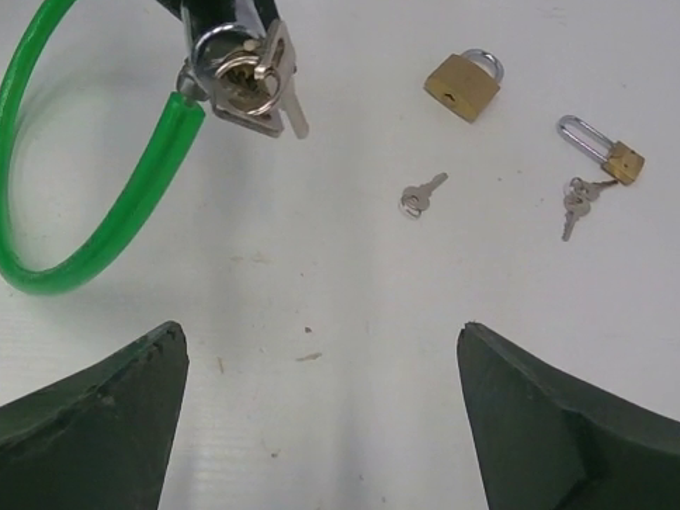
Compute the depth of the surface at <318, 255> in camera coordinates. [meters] 0.343
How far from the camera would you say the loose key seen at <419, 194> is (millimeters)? 382
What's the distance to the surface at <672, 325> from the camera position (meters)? 0.386
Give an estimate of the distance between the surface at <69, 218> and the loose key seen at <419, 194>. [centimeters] 22.4
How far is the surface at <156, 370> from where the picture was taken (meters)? 0.121
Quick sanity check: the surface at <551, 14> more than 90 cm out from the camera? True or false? false
